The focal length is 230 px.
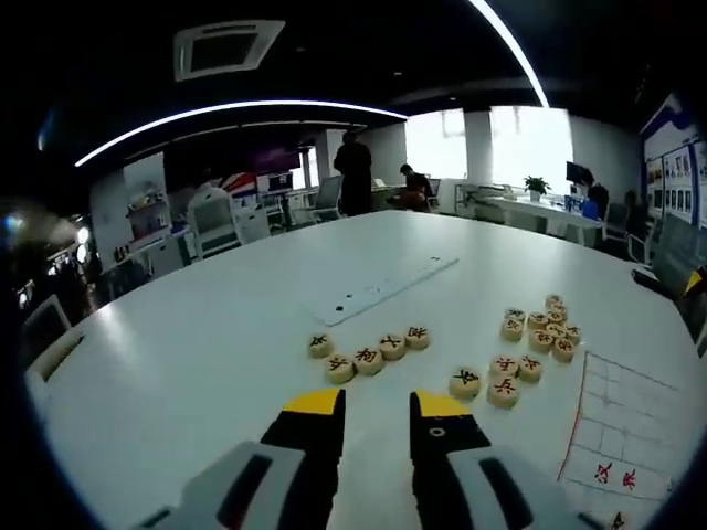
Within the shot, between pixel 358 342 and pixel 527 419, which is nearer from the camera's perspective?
pixel 527 419

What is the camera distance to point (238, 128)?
11.900 feet

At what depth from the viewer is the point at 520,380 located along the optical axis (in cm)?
16.2

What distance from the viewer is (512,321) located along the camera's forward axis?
0.22m

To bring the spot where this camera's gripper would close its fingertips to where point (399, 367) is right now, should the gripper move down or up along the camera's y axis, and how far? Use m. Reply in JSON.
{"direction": "down", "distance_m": 0.023}

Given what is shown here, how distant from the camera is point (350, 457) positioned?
0.405 feet

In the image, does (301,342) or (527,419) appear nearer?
(527,419)

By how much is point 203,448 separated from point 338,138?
6758 millimetres

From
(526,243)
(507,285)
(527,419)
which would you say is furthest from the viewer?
(526,243)

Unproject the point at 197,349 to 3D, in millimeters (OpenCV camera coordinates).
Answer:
(-218, 80, 226)

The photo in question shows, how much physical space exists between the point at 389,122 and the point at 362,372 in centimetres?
648.8

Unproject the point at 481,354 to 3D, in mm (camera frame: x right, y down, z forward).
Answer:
(107, 67, 201)

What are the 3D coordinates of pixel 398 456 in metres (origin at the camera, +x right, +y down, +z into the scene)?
(0.018, 0.112, 0.122)

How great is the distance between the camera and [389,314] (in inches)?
11.12

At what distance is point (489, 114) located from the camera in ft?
10.72

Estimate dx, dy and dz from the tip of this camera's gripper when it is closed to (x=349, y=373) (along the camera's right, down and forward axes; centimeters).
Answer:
(-1.5, 2.5, 6.5)

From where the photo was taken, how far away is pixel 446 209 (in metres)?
4.59

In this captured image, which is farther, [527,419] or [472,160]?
[472,160]

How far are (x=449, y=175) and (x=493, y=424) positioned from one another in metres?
5.29

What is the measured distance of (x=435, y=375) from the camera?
0.19 meters

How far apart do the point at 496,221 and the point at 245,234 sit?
163.00 inches

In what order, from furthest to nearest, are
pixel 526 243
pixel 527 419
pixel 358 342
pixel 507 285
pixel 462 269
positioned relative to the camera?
pixel 526 243, pixel 462 269, pixel 507 285, pixel 358 342, pixel 527 419

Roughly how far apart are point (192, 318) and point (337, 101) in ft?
15.47

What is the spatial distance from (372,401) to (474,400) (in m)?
0.08

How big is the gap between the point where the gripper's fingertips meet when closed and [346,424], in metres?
0.06

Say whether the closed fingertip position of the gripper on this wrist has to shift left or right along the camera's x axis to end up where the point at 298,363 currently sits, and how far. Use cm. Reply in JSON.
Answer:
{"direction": "left", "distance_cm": 6.7}

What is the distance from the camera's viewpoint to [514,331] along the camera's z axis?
208 millimetres
